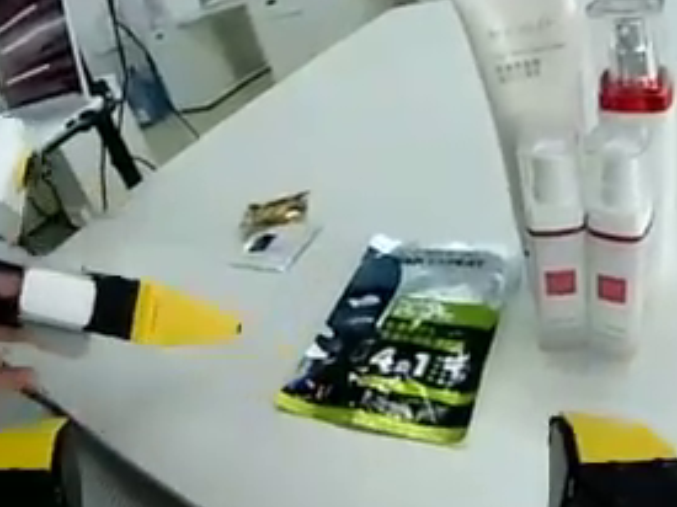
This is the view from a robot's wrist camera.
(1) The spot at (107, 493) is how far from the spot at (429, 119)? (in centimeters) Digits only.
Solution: 48.4
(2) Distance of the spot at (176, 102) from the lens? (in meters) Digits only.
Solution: 3.725
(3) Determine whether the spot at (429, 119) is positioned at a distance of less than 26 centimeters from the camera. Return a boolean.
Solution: false
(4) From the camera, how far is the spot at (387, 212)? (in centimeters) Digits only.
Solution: 43.4
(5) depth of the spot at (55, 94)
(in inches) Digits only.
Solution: 26.3
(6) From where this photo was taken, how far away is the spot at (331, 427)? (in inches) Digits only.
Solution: 10.8
